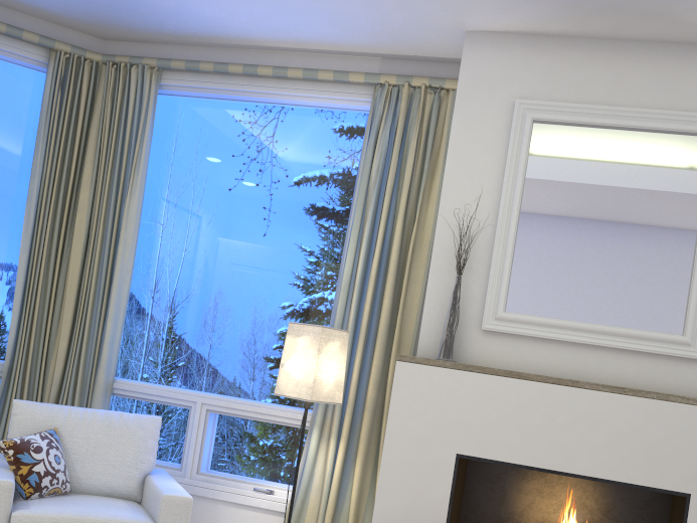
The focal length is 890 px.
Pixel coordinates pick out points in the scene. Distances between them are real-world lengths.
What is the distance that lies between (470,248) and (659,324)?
2.57 ft

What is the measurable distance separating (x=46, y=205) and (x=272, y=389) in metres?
1.43

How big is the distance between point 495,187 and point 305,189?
106 cm

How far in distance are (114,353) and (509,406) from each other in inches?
79.0

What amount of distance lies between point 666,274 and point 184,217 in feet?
7.55

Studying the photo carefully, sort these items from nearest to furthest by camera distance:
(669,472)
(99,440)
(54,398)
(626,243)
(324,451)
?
1. (669,472)
2. (626,243)
3. (99,440)
4. (324,451)
5. (54,398)

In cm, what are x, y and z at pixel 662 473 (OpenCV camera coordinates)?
(116, 78, 325)

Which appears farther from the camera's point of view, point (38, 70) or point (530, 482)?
point (38, 70)

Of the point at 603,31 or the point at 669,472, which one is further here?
the point at 603,31

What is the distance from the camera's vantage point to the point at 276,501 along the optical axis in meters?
4.06

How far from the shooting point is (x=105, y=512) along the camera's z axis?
3.36 metres

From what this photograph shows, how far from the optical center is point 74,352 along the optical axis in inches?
172

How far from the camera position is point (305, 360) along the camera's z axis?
12.1ft

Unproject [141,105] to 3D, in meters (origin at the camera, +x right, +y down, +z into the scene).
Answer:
(-1.02, -0.76, 4.46)

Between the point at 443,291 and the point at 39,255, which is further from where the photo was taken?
the point at 39,255

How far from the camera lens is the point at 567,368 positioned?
3.48 metres

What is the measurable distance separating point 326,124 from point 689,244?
1.80m

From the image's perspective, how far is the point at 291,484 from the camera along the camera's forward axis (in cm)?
408

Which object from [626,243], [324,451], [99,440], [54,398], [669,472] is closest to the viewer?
[669,472]

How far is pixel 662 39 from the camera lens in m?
3.57

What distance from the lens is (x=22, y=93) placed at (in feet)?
14.7

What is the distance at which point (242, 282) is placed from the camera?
4351 millimetres

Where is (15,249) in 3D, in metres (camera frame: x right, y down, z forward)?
(-1.65, -0.05, 4.44)
